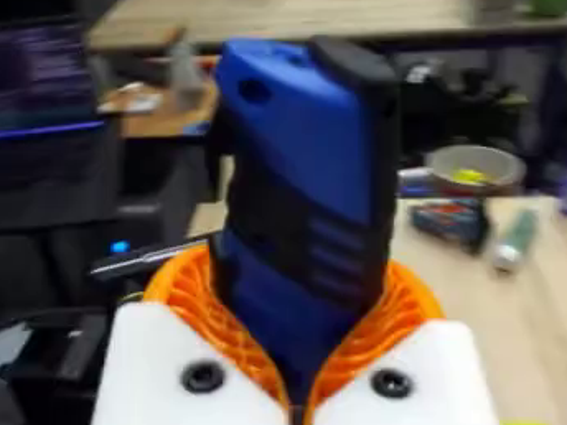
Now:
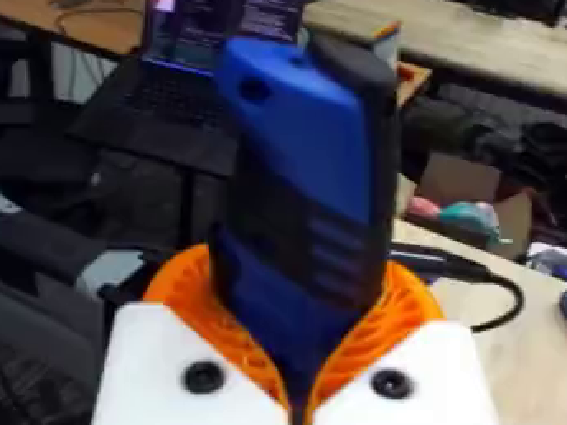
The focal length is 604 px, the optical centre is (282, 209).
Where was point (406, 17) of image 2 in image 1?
[189, 13]
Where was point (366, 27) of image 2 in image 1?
[158, 34]
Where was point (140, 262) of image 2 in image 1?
[28, 332]
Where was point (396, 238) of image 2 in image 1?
hidden
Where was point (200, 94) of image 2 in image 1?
[21, 155]
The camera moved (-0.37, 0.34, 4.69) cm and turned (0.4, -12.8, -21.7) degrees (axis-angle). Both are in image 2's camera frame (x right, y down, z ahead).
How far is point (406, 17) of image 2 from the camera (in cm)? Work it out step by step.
Same point in image 1: (189, 13)
Lens distortion: small
With the camera's turn undone = (189, 13) rotated by (-0.4, 12.8, 21.7) degrees = (400, 22)
Disparity in x = 400 - 406 = -6 px, too small to triangulate
Estimated depth ≈ 245.9 cm
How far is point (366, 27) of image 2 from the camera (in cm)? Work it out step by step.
Same point in image 1: (158, 34)
Lens distortion: small
With the camera's turn undone = (158, 34) rotated by (-0.4, 12.8, 21.7) degrees = (363, 32)
Disparity in y = 32 - 27 = 5 px, too small to triangulate
Estimated depth ≈ 225.2 cm
